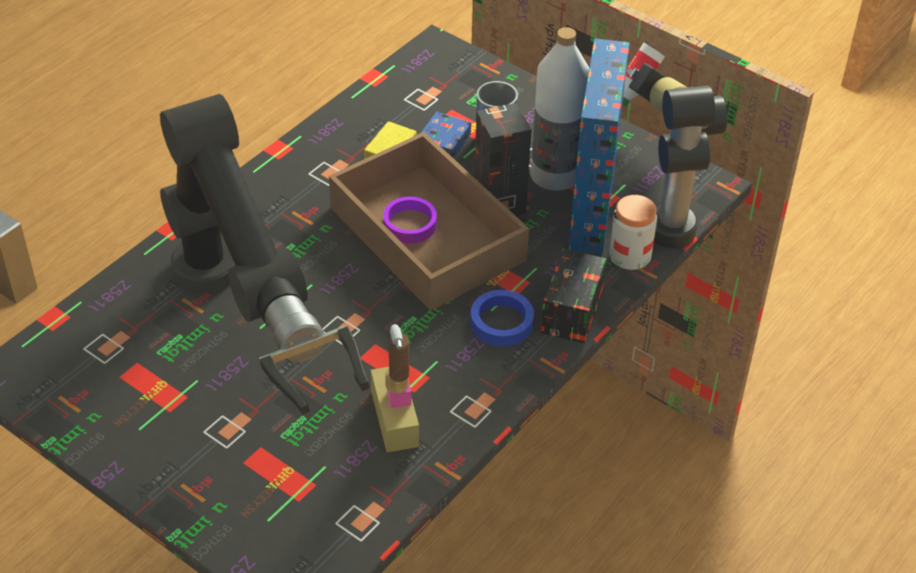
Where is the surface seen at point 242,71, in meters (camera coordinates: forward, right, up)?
(4.357, -0.608, 0.606)

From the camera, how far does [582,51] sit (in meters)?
3.052

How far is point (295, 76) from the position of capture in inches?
171.08

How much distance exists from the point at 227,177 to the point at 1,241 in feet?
4.954

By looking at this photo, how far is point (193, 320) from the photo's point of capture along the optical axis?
2508mm

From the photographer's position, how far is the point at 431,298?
251.0 cm

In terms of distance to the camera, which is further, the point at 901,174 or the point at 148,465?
the point at 901,174

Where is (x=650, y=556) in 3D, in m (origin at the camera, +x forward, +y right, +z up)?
(3.260, 0.407, -0.568)

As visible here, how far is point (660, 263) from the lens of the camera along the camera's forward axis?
8.578 feet

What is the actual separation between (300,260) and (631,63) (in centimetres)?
69.8

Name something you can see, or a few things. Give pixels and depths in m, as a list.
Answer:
- box [504, 155]: 2.574 m
- cylinder [398, 360]: 2.250 m

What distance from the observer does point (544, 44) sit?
3.111 meters

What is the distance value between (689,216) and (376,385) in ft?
2.148

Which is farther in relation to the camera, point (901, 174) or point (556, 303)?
point (901, 174)

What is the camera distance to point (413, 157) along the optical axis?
8.979 feet

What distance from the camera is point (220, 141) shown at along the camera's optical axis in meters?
2.256

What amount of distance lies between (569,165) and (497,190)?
0.154m

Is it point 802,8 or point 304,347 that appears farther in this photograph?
point 802,8
